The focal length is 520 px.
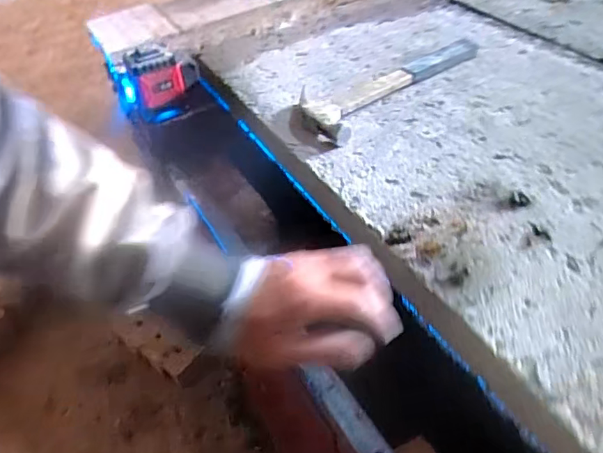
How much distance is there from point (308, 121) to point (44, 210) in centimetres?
45.3

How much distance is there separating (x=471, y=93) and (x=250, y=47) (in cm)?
40.8

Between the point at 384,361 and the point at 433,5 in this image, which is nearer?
the point at 384,361

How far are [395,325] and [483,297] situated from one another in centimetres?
13.6

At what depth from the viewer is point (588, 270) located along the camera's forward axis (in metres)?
0.510

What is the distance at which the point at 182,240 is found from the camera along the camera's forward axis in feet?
1.247

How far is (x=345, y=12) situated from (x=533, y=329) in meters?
0.778

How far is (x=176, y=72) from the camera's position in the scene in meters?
0.856

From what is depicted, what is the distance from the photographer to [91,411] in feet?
3.871

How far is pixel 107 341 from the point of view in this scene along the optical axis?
48.74 inches

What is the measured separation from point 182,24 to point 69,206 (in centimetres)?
83.4

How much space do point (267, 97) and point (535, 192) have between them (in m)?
0.419

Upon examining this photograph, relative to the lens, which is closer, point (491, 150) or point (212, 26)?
point (491, 150)

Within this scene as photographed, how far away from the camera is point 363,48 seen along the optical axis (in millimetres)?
903

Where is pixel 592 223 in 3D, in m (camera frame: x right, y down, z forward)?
(0.308, -0.003, 0.551)

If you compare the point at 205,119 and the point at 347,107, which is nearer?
the point at 347,107

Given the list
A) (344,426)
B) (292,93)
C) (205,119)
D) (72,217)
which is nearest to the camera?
(72,217)

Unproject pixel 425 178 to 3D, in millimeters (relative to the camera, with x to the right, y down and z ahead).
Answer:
(150, -59, 633)

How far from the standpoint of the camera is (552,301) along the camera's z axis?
48.6 cm

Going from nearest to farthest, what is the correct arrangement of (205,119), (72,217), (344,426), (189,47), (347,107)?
(72,217), (344,426), (347,107), (205,119), (189,47)

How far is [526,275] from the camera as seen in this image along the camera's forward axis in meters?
0.512

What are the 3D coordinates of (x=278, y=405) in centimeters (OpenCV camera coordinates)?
(-4.8, 36.6, 107.0)

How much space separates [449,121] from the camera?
718 mm
